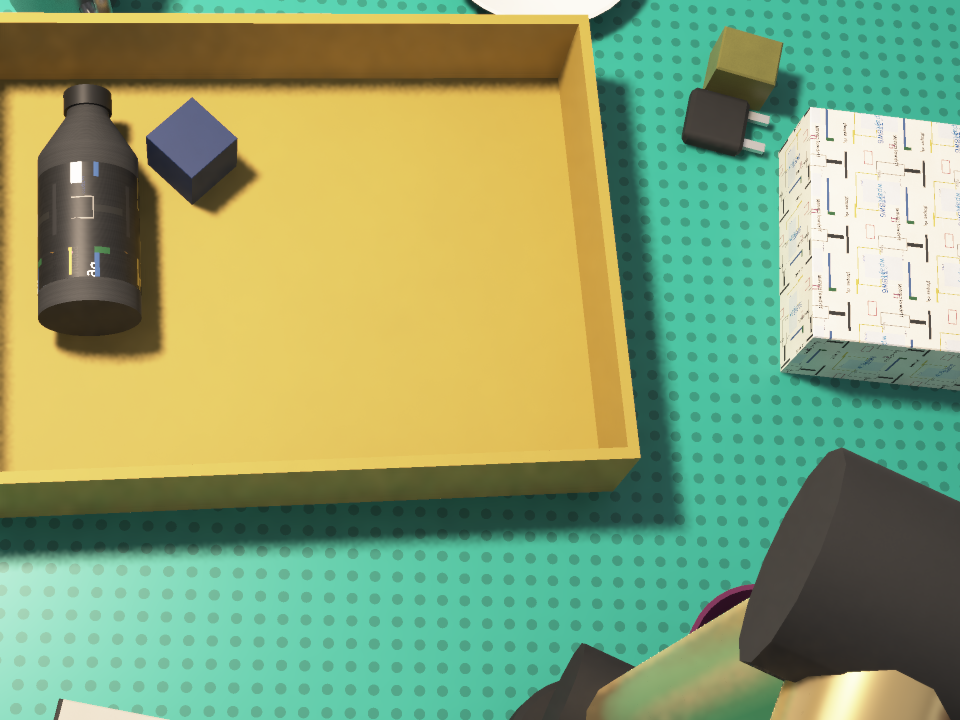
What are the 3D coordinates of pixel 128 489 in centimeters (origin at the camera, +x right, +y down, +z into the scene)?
(-20.3, 7.5, 100.5)

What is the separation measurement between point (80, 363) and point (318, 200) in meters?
0.187

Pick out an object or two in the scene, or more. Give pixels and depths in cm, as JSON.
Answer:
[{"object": "cube", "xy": [191, 150], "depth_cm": 109.2}, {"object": "block", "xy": [743, 66], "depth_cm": 117.6}]

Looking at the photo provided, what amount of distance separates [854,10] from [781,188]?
6.40 inches

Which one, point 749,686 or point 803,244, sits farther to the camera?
point 803,244

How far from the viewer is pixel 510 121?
46.38 inches

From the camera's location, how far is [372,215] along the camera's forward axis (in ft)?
3.739

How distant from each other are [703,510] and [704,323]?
128 mm

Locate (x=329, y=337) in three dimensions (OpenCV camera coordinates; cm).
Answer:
(-9.6, -1.4, 110.7)

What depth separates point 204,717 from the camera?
1.020 m

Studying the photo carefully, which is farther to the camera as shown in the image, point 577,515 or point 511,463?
point 577,515

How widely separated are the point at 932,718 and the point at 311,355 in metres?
0.656

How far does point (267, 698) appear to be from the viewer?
3.374 ft

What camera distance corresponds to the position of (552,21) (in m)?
1.125

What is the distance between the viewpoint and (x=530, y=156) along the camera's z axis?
1.171m

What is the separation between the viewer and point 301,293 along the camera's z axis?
3.655ft

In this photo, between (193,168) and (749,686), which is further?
(193,168)

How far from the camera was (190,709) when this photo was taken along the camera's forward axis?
1.020 meters
